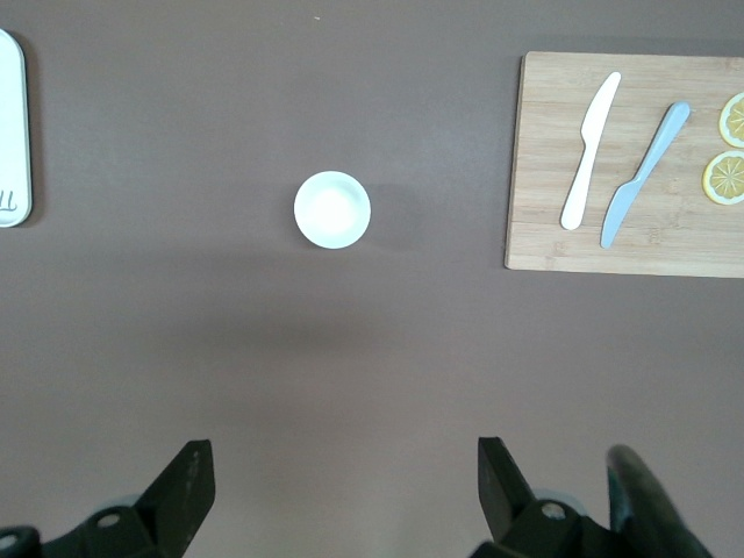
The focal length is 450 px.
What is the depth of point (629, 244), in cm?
51.3
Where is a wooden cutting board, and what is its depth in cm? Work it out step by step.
Location: (675, 233)
Edges: (624, 272), (632, 55)
Apparent span = √((632 − 624)² + (272 − 55)²) = 217 px
True span ≈ 23.6 cm
Distance = focal length × true span ÷ apparent span = 450 × 23.6 ÷ 217 = 48.9 cm
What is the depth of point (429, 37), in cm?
49.2
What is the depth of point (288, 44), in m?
0.496
